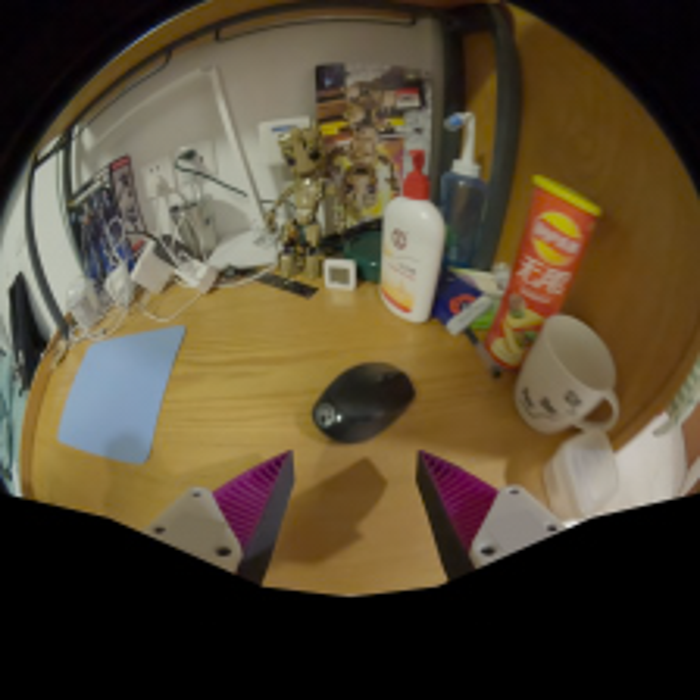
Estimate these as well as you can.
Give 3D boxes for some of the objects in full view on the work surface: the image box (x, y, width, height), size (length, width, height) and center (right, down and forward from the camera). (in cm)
- black computer mouse: [312, 362, 104, 82]; [8.8, 5.5, 3.5]; [1.4, 5.0, 24.0] cm

